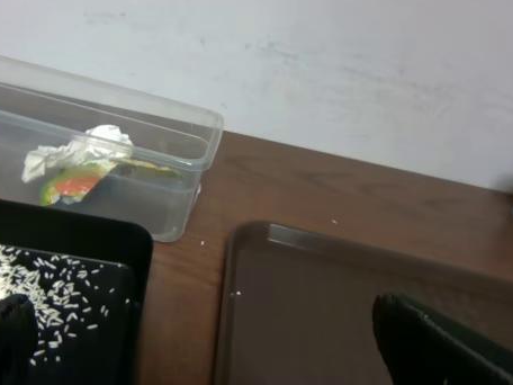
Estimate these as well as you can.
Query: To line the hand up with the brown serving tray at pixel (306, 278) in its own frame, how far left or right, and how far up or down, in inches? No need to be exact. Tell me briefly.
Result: Go 4 inches right and 7 inches down.
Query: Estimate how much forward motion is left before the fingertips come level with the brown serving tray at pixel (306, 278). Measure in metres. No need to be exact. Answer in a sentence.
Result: The forward distance from the fingertips along the gripper's axis to the brown serving tray at pixel (306, 278) is 0.21 metres.
